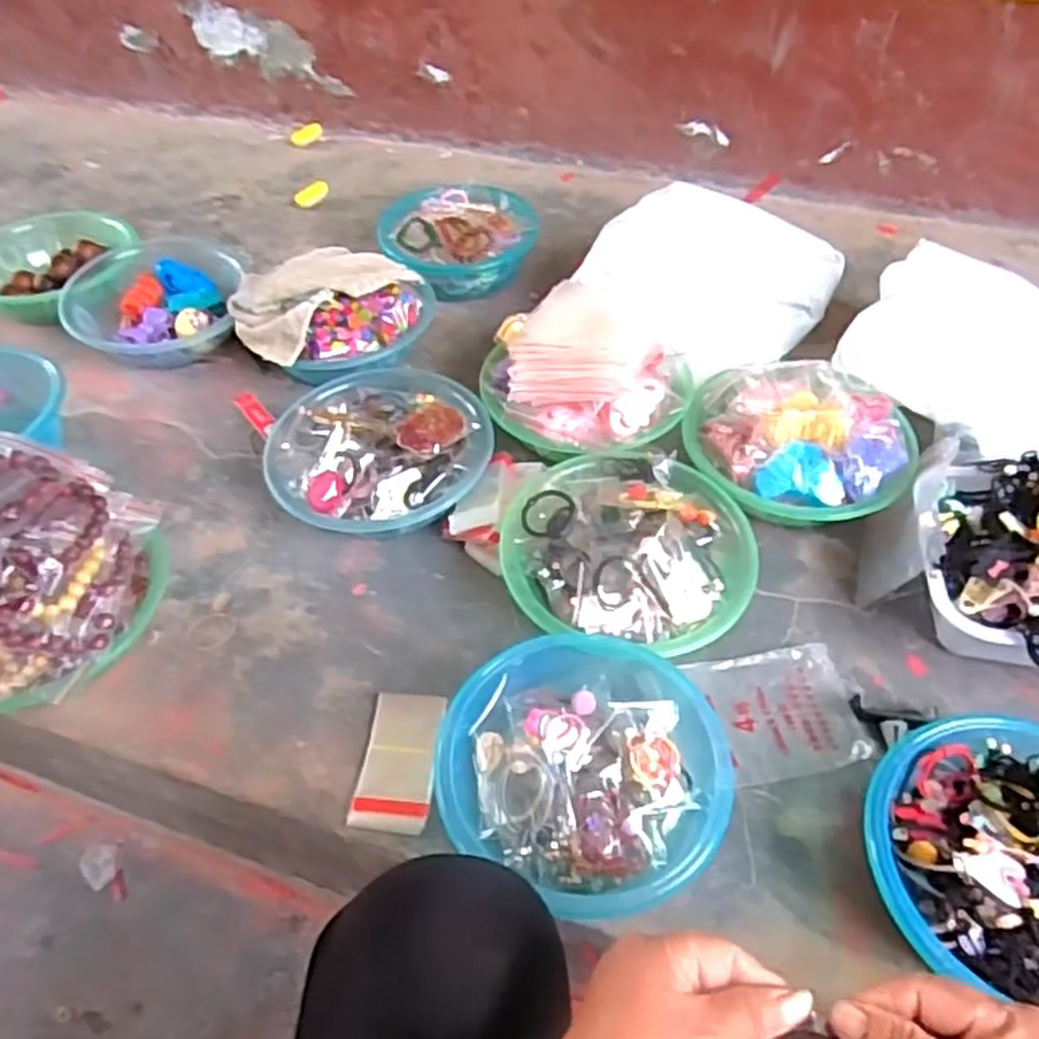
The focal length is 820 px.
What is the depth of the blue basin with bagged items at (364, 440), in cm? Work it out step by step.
Opposite edges: (263, 451), (493, 451)
Actual size ≈ 25.4 cm
Size in the image = 493 - 263 = 230 px
Distance from the camera = focal length * actual size / size in the image = 820 * 25.4 / 230 = 90.6 cm
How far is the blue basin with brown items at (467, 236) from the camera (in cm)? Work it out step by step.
Opposite edges: (375, 238), (537, 238)
Actual size ≈ 23.8 cm
Size in the image = 537 - 375 = 162 px
Distance from the camera = focal length * actual size / size in the image = 820 * 23.8 / 162 = 120.5 cm
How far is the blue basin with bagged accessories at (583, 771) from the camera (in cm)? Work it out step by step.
Opposite edges: (433, 777), (736, 777)
Actual size ≈ 24.5 cm
Size in the image = 736 - 433 = 303 px
Distance from the camera = focal length * actual size / size in the image = 820 * 24.5 / 303 = 66.3 cm
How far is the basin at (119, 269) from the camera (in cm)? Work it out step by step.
Opposite edges: (62, 290), (236, 290)
Actual size ≈ 23.4 cm
Size in the image = 236 - 62 = 174 px
Distance from the camera = focal length * actual size / size in the image = 820 * 23.4 / 174 = 110.3 cm
